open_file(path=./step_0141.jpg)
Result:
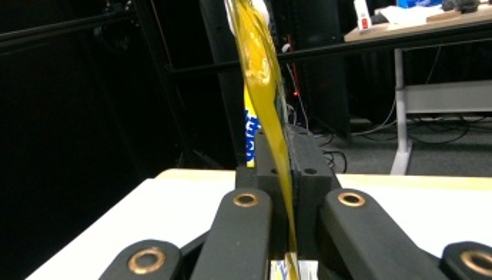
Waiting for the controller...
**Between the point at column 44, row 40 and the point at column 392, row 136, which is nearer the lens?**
point at column 44, row 40

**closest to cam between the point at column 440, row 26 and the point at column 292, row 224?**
point at column 292, row 224

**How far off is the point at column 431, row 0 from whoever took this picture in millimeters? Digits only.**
1166

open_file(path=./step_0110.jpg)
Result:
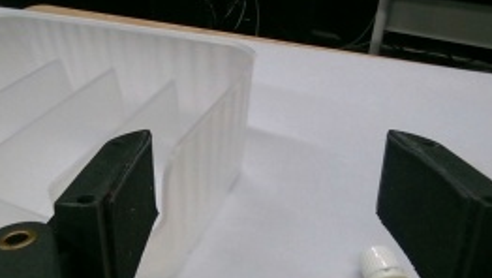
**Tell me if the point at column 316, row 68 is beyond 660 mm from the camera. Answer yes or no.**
No

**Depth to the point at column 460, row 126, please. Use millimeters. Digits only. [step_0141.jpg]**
1765

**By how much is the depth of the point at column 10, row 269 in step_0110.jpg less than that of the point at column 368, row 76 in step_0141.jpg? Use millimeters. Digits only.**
1815

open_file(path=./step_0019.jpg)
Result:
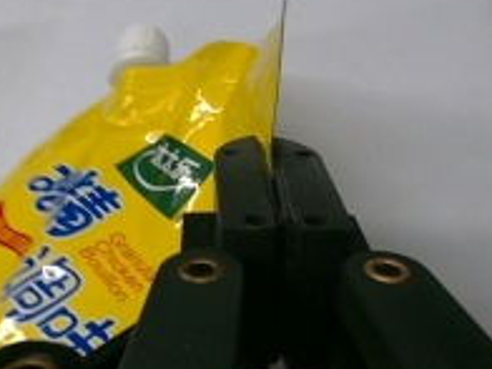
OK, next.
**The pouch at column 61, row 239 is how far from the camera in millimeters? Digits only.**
155

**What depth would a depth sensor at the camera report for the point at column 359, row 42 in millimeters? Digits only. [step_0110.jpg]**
1949

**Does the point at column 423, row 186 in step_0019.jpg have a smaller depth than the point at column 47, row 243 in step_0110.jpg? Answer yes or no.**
No

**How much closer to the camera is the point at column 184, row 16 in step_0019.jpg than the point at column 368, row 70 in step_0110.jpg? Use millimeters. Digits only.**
190

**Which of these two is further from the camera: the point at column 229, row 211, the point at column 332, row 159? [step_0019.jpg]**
point at column 332, row 159

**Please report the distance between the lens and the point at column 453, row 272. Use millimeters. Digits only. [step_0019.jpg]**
138

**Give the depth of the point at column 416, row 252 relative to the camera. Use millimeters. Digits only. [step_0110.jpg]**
86

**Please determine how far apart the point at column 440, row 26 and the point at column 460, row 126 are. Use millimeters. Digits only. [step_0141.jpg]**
1100

